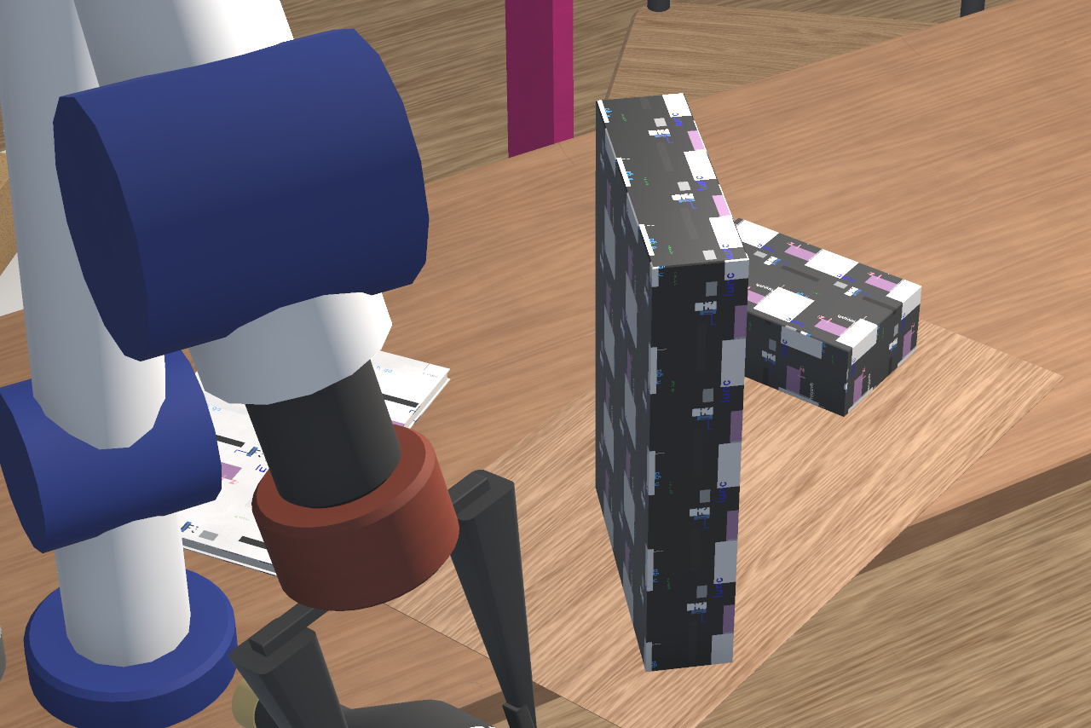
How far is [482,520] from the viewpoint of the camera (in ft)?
3.627

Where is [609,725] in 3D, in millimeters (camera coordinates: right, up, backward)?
(70, -393, -2913)

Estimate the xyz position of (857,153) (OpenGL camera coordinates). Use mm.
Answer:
(258, 174, -2212)

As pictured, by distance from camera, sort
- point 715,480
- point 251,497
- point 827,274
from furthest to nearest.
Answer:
point 827,274 → point 251,497 → point 715,480

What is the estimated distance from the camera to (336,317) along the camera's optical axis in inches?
39.14

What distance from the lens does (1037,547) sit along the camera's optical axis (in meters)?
3.151

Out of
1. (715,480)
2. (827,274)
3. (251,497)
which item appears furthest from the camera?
(827,274)

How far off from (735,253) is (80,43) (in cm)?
39.5

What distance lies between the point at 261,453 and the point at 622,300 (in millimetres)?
352

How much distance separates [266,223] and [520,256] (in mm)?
1140

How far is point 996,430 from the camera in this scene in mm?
1900

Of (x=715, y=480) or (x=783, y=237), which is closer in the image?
(x=715, y=480)

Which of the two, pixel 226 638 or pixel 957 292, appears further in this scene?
pixel 957 292

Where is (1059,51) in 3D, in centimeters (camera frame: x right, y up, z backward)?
(45.2, 27.4, -234.8)

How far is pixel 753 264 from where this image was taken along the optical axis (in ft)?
6.465

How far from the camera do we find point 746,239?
1999 millimetres

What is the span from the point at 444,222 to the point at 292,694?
110.0 cm

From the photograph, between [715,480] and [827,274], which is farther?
[827,274]

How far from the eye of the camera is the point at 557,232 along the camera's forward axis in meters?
2.118

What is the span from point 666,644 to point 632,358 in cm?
19.1

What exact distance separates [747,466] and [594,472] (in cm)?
10.7

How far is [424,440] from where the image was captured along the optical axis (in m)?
1.072

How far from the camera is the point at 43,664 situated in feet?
5.436
